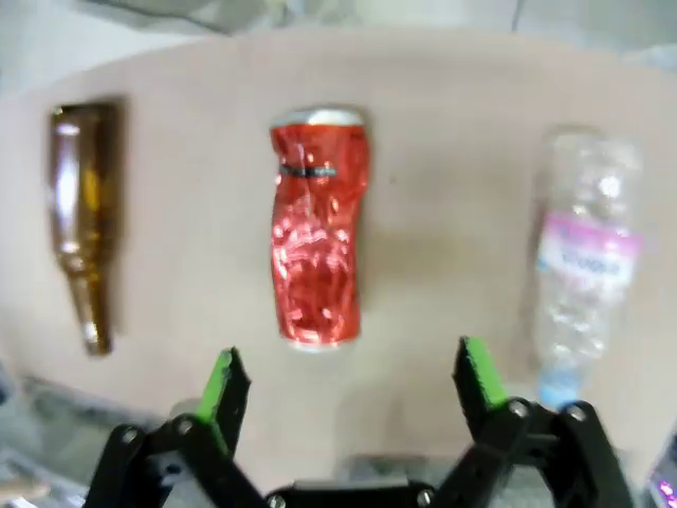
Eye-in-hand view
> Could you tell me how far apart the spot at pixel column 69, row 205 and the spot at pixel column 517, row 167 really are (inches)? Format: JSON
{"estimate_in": 11.5}
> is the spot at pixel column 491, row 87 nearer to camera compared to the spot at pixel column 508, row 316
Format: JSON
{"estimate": true}
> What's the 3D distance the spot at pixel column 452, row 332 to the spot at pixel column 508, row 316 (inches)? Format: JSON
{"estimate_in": 1.6}
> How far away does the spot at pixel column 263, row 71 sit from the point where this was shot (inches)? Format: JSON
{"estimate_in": 8.7}
